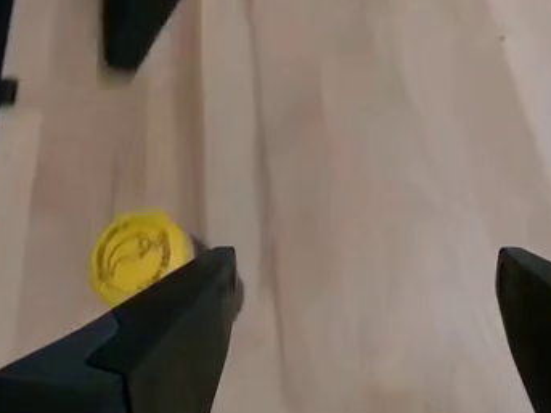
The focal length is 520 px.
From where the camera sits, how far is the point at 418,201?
0.343 meters

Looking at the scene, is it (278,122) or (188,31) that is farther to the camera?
(188,31)

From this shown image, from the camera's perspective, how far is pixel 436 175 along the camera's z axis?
1.138 ft

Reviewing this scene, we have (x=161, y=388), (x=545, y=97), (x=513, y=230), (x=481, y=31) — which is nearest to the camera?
(x=161, y=388)

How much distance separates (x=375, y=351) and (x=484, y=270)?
0.277 ft

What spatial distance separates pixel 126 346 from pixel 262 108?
0.344 metres

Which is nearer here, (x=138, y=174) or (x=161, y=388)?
(x=161, y=388)

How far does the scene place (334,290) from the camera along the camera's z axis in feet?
1.099

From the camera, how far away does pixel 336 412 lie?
0.309 meters

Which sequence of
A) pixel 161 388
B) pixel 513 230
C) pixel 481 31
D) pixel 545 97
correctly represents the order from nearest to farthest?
1. pixel 161 388
2. pixel 513 230
3. pixel 545 97
4. pixel 481 31

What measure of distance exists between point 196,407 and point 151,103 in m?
0.366

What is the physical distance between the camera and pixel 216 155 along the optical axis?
392mm

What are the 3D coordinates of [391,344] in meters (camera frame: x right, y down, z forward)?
(0.071, 0.083, 0.316)

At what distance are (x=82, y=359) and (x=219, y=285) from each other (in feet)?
0.105

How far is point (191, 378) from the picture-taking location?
0.083 metres

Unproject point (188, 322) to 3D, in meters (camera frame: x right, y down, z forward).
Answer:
(-0.013, 0.017, 0.079)

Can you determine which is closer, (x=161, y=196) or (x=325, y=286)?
(x=325, y=286)

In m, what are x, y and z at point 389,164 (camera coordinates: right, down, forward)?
(0.080, -0.029, 0.358)

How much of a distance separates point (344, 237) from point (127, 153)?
183 millimetres

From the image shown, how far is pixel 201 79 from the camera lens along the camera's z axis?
42.1cm

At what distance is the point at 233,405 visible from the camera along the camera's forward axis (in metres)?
0.324

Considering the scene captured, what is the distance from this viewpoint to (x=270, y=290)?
34.5 cm

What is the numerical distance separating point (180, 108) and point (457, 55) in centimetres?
21.8
